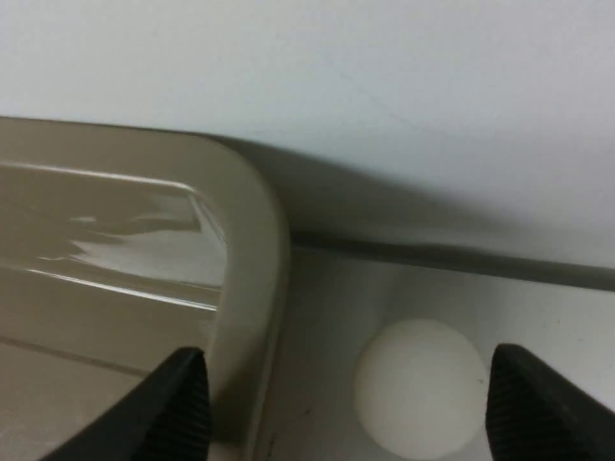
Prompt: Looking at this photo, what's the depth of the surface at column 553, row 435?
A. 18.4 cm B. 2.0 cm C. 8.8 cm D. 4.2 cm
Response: C

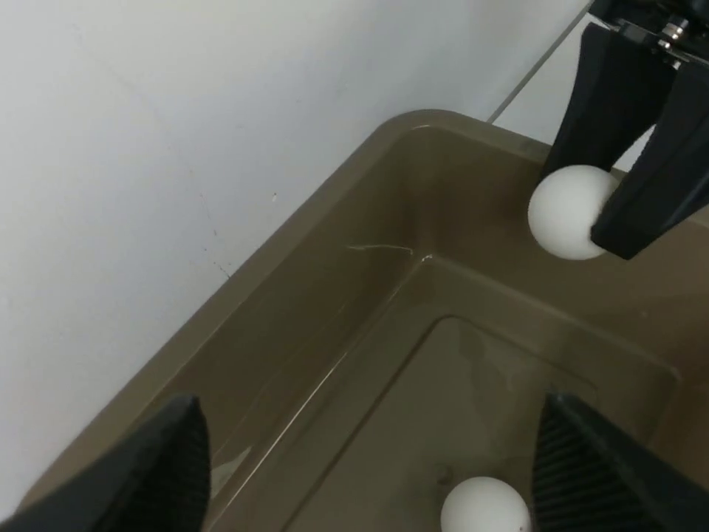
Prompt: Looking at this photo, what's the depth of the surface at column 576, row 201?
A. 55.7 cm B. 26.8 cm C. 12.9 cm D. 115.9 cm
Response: B

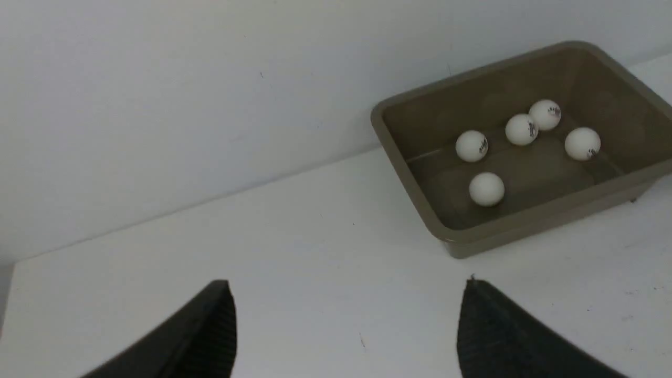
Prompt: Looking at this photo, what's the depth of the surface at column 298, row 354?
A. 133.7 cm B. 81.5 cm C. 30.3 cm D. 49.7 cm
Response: D

